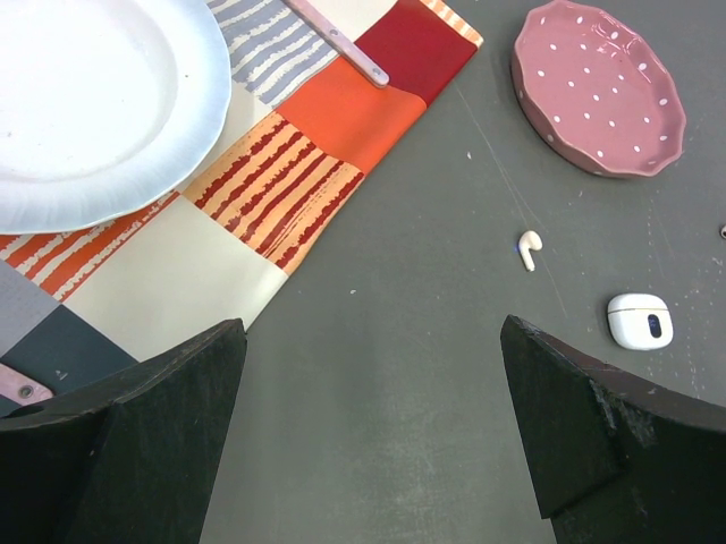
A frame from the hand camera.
Query: How far apart sideways are the gripper tips and the earbud @ (530, 243), and in what direction?
(1) 4.9 in left
(2) 4.9 in right
Result: (2)
Query: What's the camera's distance to the placemat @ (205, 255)?
(1) 6.5 in
(2) 3.9 in
(3) 17.8 in
(4) 10.7 in
Result: (4)
Query: Does the pink dish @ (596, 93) lie closer than 31 in to the tips of the claw?
(1) Yes
(2) No
Result: (1)
Query: Tool tip moves 14 in along its heading. Still short of the earbud @ (530, 243) afterwards?
(1) Yes
(2) No
Result: (2)
Query: The placemat, relative to the gripper: left side or right side?
(1) left
(2) right
Result: (1)
